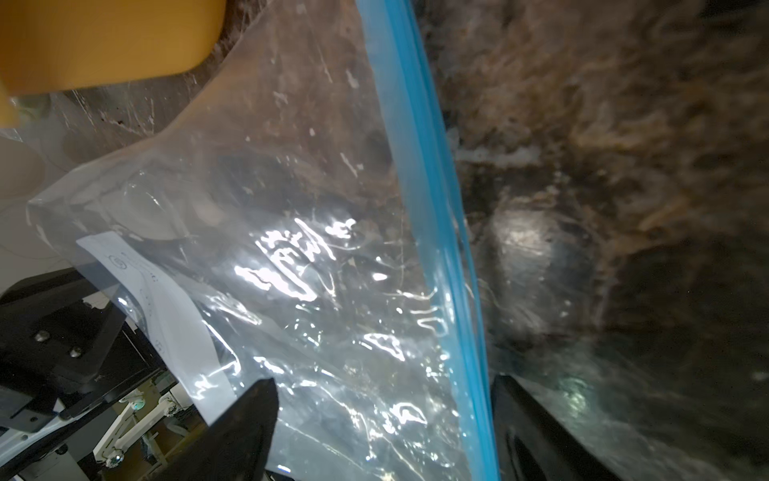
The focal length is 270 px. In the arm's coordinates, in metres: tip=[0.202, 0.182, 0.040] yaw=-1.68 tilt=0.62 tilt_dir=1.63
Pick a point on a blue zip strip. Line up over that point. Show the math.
Blue zip strip: at (424, 209)
Going straight down, the gripper lands at: (427, 329)
Gap right in the picture ≈ -0.006 m
Gap up in the picture ≈ 0.052 m
Picture right, in the arm's axes = (cos(yaw), sin(yaw)) = (cos(-1.68), sin(-1.68)) = (-0.109, -0.994)
Picture up, in the arm's axes = (-sin(yaw), cos(yaw)) = (0.994, -0.109)
Move = gap right * picture right + gap up * picture up = -0.006 * (-0.109, -0.994) + 0.052 * (0.994, -0.109) = (0.052, 0.000) m
Target = tip + move = (0.202, 0.182) + (0.052, 0.000) = (0.254, 0.182) m
Distance to move = sqrt(0.052^2 + 0.000^2) = 0.052 m
Already lined up (within 0.02 m)? 0.052 >= 0.02, so no
